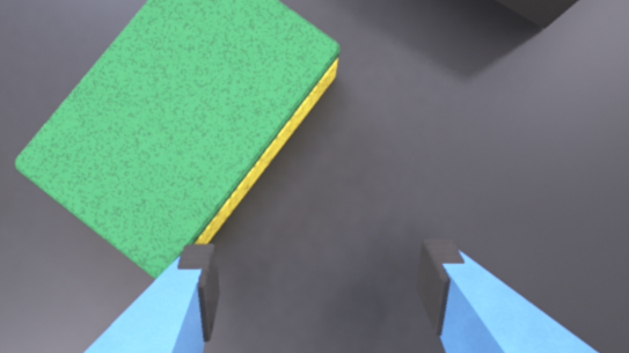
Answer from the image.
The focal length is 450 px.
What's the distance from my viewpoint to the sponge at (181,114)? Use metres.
About 0.145 metres from the camera.
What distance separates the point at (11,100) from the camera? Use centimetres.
Roughly 17.3 centimetres.
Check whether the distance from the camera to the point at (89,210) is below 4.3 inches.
no
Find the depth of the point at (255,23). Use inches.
5.9 inches.
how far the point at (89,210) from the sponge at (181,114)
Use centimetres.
I'd say 4.2 centimetres.
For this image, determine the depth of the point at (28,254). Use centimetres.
I'd estimate 16.6 centimetres.
